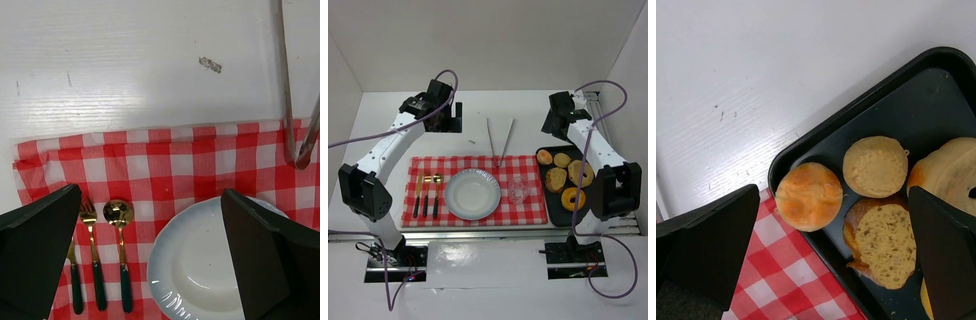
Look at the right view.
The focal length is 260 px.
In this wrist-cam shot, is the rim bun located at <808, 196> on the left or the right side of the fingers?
left
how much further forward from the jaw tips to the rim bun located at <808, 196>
approximately 4.9 cm
